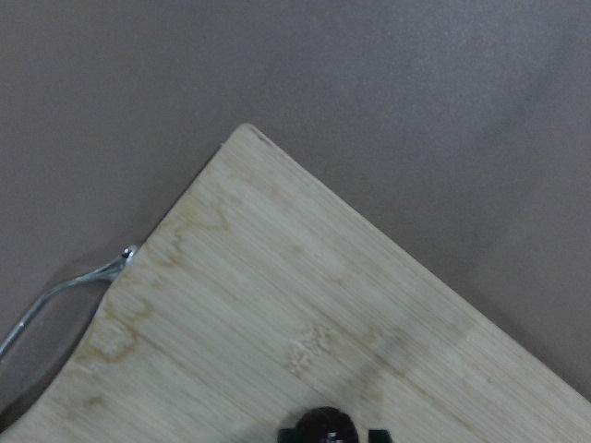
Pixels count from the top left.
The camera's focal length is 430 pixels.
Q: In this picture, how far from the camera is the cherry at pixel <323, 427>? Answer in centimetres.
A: About 15.4 centimetres
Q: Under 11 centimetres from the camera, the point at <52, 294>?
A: No
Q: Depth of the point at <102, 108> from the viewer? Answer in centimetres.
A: About 16.5 centimetres
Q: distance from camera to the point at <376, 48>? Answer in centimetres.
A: About 17.3 centimetres
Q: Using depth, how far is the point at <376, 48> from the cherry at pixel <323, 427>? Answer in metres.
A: About 0.147 metres
